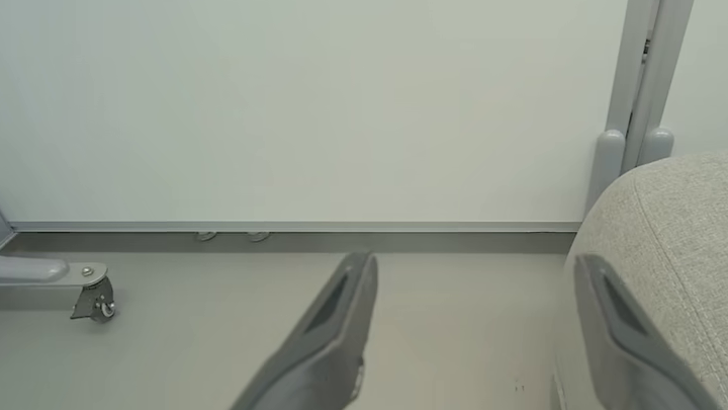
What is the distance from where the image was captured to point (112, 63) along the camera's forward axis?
0.700m

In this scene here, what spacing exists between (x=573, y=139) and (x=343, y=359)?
2.095 feet

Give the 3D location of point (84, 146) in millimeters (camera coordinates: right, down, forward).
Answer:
(-389, -81, 782)

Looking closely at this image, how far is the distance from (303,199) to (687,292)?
0.580 metres

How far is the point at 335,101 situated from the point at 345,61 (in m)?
0.058

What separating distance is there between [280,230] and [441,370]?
0.340 meters

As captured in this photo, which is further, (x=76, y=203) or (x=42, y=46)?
(x=76, y=203)

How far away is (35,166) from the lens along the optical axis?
815mm

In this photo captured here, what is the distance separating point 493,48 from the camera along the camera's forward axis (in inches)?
23.60

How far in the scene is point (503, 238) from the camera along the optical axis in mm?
822

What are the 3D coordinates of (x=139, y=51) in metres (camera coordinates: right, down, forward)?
(-0.275, -0.191, 0.683)

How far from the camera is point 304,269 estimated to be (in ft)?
2.698

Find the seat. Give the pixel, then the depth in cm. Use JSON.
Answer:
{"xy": [722, 268], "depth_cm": 26.7}

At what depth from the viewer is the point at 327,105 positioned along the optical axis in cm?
68.1

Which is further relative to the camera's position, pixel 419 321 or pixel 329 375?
pixel 419 321

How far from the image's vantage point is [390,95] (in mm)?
658

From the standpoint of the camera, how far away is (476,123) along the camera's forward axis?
2.159 feet

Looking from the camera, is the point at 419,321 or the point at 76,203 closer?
the point at 419,321
